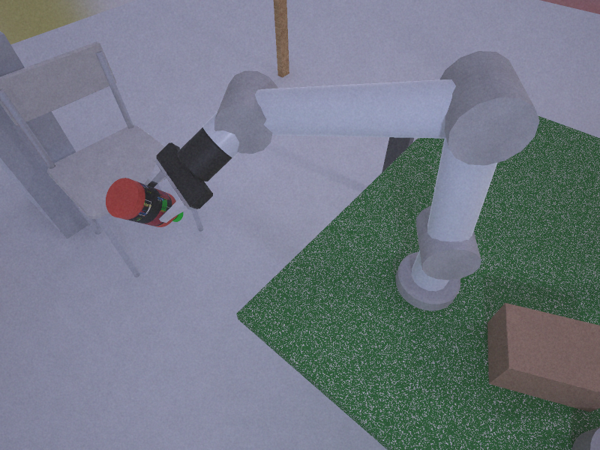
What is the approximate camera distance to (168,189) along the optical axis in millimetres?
2144

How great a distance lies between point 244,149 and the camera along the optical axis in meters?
0.604

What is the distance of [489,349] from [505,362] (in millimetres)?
80

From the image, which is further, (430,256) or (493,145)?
(430,256)

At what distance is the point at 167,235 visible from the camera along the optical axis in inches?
76.04

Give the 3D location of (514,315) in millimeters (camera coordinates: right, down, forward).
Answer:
(361, 152, 622)

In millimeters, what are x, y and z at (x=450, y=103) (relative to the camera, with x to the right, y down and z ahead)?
(173, -139, 425)

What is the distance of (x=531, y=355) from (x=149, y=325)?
1.472 meters

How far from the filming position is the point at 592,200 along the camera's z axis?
2.935 ft

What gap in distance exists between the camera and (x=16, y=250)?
1.881 meters

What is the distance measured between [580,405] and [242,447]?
1100 mm

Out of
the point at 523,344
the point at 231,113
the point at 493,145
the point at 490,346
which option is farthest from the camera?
the point at 490,346

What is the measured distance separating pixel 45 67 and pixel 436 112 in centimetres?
152.7

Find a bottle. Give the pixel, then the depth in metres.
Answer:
(139, 202), 0.568 metres

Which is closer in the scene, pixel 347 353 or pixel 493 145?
pixel 493 145

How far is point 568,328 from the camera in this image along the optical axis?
1.988ft

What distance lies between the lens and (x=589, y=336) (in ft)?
1.961

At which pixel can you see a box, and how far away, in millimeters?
[545, 356], 578 millimeters

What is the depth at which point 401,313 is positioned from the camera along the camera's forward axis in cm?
71.5
